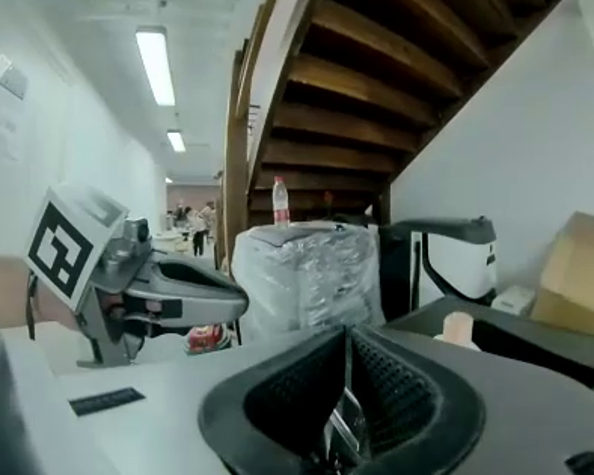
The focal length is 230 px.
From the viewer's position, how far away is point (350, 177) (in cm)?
182.5

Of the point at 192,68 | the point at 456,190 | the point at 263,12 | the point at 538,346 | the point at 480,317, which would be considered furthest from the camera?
the point at 192,68

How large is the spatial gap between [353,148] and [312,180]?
395 millimetres

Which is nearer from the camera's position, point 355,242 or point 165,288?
point 165,288

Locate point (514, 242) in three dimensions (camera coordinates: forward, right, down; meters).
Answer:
(0.981, 1.295, 0.065)

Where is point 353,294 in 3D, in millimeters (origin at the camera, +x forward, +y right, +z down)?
(882, 218, 233)

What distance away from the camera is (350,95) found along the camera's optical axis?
1.01 metres

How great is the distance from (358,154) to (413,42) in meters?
0.85

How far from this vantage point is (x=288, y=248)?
2.650ft

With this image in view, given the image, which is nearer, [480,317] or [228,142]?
[480,317]

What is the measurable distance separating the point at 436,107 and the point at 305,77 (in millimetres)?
1020

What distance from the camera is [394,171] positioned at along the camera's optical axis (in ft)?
5.62

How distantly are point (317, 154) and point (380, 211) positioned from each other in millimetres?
901

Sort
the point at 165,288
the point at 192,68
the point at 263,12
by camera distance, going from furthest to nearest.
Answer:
the point at 192,68 → the point at 263,12 → the point at 165,288

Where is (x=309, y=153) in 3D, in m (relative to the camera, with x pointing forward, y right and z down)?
(1.450, 0.071, -0.557)

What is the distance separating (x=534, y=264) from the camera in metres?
0.88

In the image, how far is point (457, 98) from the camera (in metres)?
1.08

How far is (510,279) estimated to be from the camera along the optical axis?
1024mm

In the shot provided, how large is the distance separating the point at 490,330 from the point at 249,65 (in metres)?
1.62

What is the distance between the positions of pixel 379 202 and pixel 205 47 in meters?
2.06

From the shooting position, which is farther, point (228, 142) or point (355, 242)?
point (228, 142)

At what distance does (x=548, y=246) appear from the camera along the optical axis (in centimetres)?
80.3

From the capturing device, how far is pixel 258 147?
4.074 ft
